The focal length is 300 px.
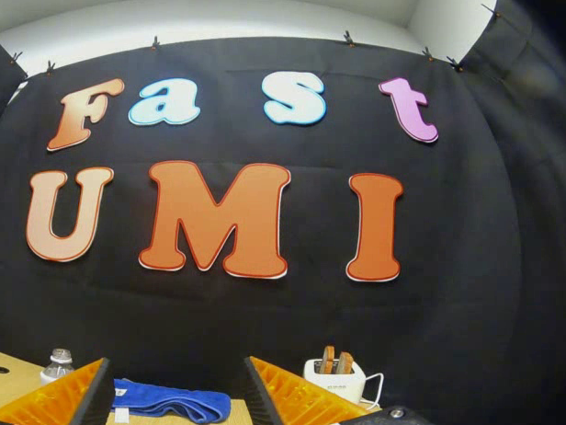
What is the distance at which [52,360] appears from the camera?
24.9cm

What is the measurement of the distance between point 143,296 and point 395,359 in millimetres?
666

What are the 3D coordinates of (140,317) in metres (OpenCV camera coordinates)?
(-0.324, 0.287, 0.588)

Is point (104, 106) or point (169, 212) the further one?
point (104, 106)

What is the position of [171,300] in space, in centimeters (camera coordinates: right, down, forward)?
(-24.9, 23.3, 61.1)

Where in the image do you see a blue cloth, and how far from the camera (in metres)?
(169, 400), 0.463 metres

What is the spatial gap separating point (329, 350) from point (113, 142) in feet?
2.80

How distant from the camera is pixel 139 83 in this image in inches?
33.67

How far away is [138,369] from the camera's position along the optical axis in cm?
55.4

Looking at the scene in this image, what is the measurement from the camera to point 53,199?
2.131ft

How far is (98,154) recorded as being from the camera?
0.72 m

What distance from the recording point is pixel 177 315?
23.77 inches

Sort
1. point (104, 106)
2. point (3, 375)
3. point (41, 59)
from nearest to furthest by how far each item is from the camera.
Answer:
1. point (3, 375)
2. point (104, 106)
3. point (41, 59)

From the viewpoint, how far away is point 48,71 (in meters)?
0.91

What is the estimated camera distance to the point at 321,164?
0.74 metres

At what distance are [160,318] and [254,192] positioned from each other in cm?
41.1

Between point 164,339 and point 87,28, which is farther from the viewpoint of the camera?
point 87,28

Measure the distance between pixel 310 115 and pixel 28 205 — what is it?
2.988 feet
